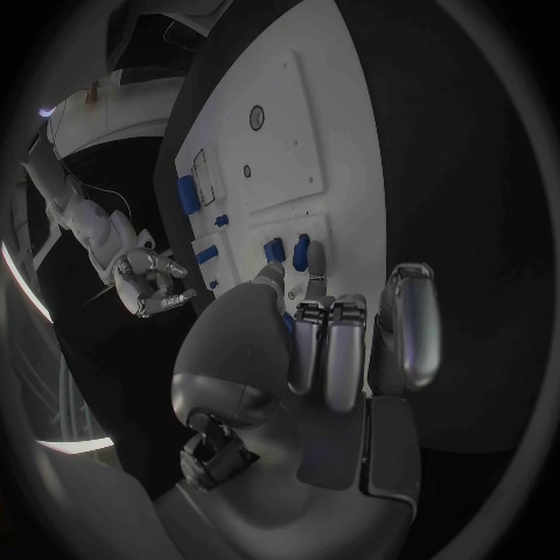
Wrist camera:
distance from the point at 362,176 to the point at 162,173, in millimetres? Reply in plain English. The straight-line distance between the point at 362,176 and the point at 162,173 is 573 mm.
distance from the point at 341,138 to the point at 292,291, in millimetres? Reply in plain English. The straight-line distance between the point at 341,138 and the point at 292,291 is 136 mm.
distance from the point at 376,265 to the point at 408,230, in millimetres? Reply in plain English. The straight-line distance between the point at 376,265 and the point at 408,230 is 38 mm.
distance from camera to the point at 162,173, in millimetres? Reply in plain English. The camera sees the point at 162,173 at a depth of 383 mm.
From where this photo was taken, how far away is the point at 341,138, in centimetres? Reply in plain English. The distance from the camera to the point at 341,138 is 10.3 cm.
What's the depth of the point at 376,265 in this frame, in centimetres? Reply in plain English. Looking through the camera, the point at 376,265 is about 12.6 cm away.
